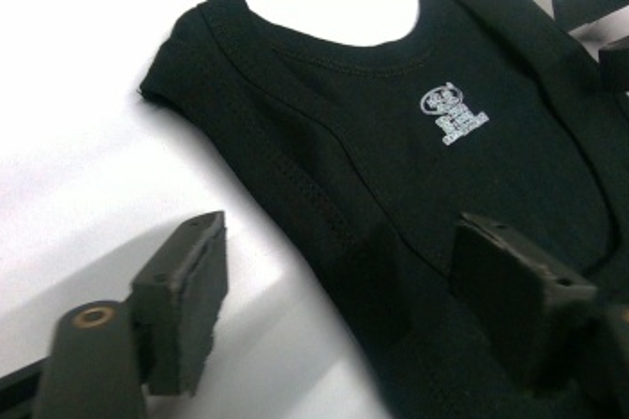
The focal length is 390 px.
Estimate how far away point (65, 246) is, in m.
0.099
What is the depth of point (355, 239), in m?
0.122
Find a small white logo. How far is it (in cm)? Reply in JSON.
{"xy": [454, 111], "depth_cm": 15.9}
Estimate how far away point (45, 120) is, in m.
0.110
